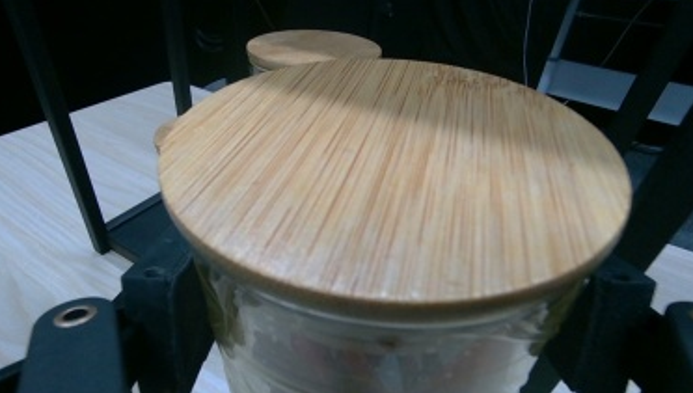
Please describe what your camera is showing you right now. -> A clear container with a round wooden lid fills much of the view, with dark gripper parts on either side of it. Behind it are another round wooden top and a black frame standing on a pale wood-grain surface. The background is mostly dark.
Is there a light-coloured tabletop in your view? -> Yes, there is.
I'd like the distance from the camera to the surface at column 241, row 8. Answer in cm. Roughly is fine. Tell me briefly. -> I'd estimate 155 centimeters.
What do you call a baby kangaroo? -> A joey.
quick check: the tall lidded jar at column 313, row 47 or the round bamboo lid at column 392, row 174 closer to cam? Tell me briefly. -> Looks like the round bamboo lid.
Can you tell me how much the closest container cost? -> I can't tell its price from a photo.
